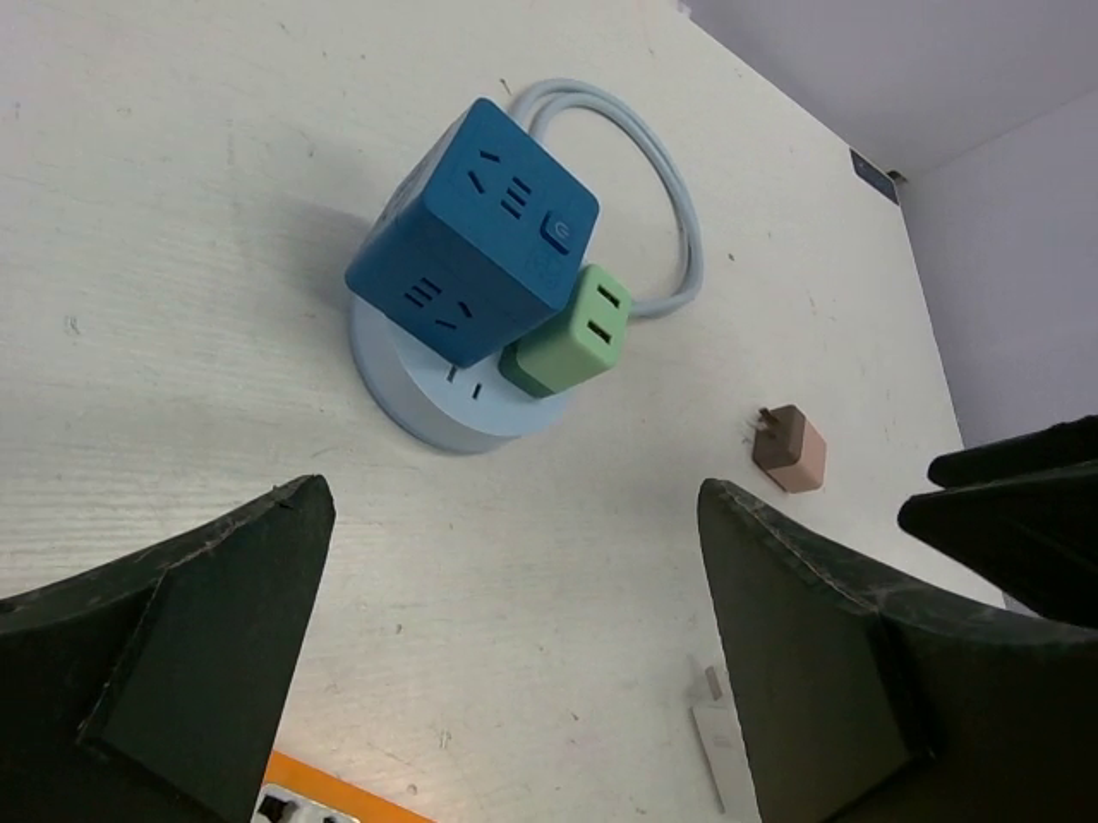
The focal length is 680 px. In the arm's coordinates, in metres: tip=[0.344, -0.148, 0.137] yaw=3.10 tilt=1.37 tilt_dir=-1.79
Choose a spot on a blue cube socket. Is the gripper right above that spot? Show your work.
Blue cube socket: pixel (470, 258)
Where the gripper would land: (296, 570)
Offset right in the image ~ 0.007 m
Offset up in the image ~ 0.085 m
Image right, in the arm's axes = (cos(yaw), sin(yaw)) = (cos(3.10), sin(3.10)) = (-0.999, 0.042)
Image up, in the arm's axes = (-sin(yaw), cos(yaw)) = (-0.042, -0.999)
Move = offset right * image right + offset up * image up = 0.007 * (-0.999, 0.042) + 0.085 * (-0.042, -0.999) = (-0.011, -0.085) m
Goal = tip + move = (0.344, -0.148) + (-0.011, -0.085) = (0.333, -0.233) m
Distance to move = sqrt((-0.011)**2 + (-0.085)**2) = 0.086 m
Lined up (within 0.02 m)? 0.086 >= 0.02, so no
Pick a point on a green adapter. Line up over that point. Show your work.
Green adapter: pixel (573, 347)
Where the gripper would land: (296, 570)
Offset right in the image ~ 0.062 m
Offset up in the image ~ 0.079 m
Image right, in the arm's axes = (cos(yaw), sin(yaw)) = (cos(3.10), sin(3.10)) = (-0.999, 0.042)
Image up, in the arm's axes = (-sin(yaw), cos(yaw)) = (-0.042, -0.999)
Move = offset right * image right + offset up * image up = 0.062 * (-0.999, 0.042) + 0.079 * (-0.042, -0.999) = (-0.065, -0.076) m
Goal = tip + move = (0.344, -0.148) + (-0.065, -0.076) = (0.279, -0.224) m
Distance to move = sqrt((-0.065)**2 + (-0.076)**2) = 0.100 m
Lined up to begin with (within 0.02 m)? 0.100 >= 0.02, so no
